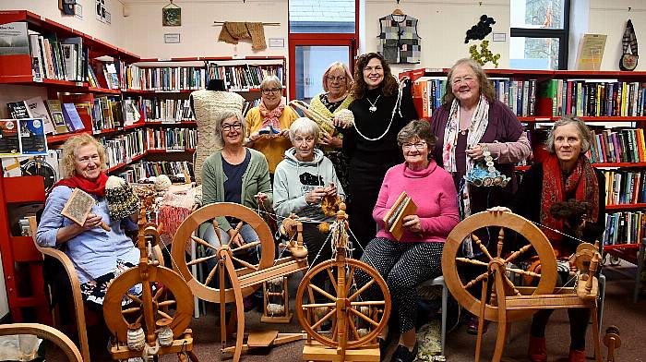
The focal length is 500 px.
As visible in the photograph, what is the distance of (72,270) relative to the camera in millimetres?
2275

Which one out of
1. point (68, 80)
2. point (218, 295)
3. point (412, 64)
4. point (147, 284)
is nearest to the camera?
point (147, 284)

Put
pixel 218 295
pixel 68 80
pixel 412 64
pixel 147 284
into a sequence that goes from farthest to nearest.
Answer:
1. pixel 412 64
2. pixel 68 80
3. pixel 218 295
4. pixel 147 284

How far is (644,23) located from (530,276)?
17.4 ft

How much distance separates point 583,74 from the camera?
360 centimetres

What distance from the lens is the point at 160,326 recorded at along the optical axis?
200 centimetres

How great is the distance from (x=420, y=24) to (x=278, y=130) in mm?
3362

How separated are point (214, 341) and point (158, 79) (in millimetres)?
3963

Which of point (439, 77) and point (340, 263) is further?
point (439, 77)

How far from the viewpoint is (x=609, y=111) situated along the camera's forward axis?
369 cm

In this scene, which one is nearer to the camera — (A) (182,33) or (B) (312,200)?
(B) (312,200)

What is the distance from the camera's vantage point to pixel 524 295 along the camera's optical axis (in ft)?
7.17

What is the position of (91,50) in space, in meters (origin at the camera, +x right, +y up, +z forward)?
(-2.09, 1.18, 4.47)

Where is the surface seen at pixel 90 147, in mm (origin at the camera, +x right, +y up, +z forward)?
(-1196, 174, 2551)

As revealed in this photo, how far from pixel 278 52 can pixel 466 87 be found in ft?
12.6

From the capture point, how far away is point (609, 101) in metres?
3.67

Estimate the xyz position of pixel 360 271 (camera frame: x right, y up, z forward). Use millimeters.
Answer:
(188, -453, 2492)

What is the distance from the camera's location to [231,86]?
231 inches

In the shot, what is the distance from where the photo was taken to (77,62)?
11.6 feet

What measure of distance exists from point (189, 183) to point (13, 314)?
5.06 feet

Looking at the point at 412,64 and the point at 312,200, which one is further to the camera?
the point at 412,64

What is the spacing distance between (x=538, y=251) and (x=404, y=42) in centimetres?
420

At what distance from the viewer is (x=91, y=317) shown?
8.68ft
